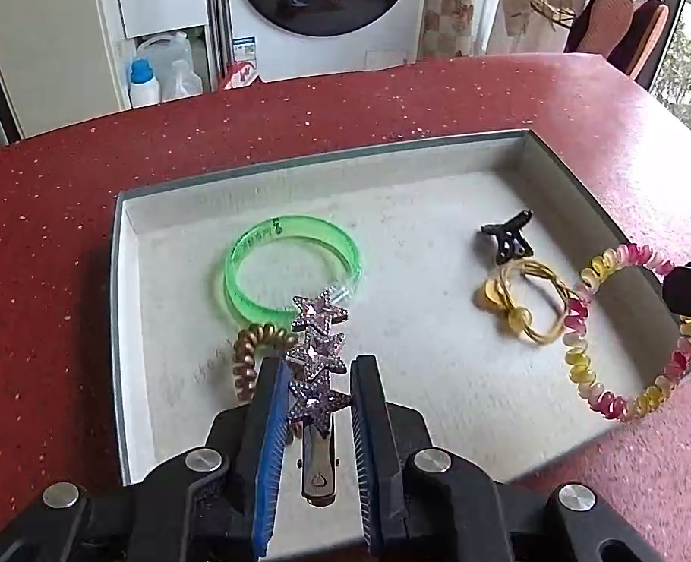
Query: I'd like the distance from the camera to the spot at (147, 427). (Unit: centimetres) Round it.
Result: 20
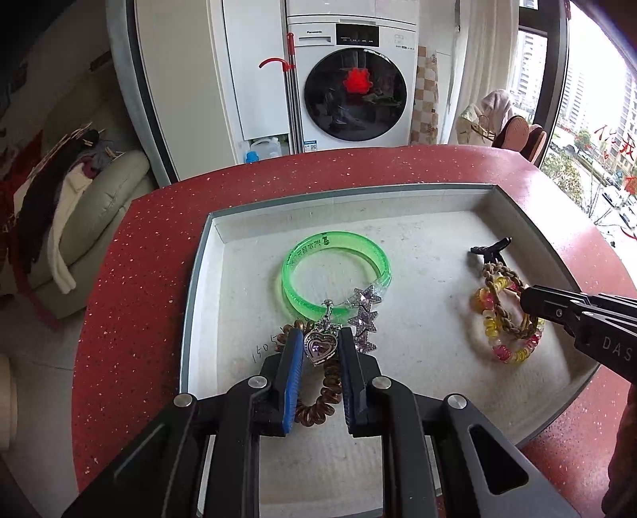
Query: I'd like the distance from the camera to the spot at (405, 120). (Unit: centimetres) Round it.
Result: 103
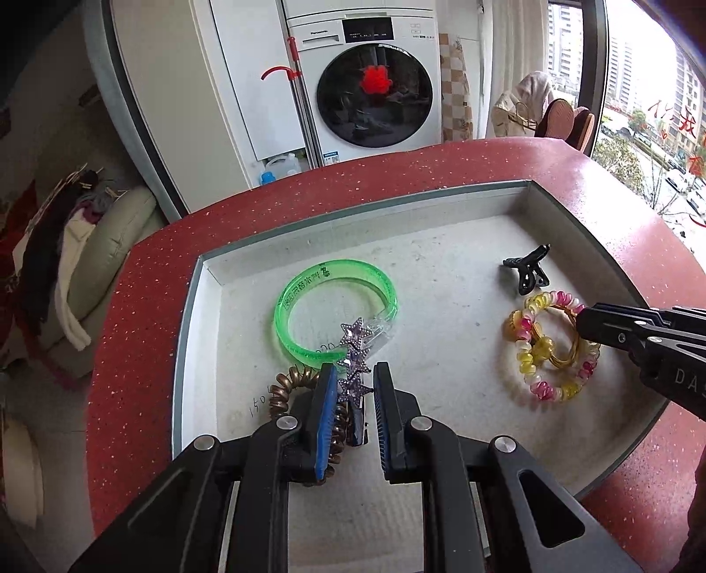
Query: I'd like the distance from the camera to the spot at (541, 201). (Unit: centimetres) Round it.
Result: 18
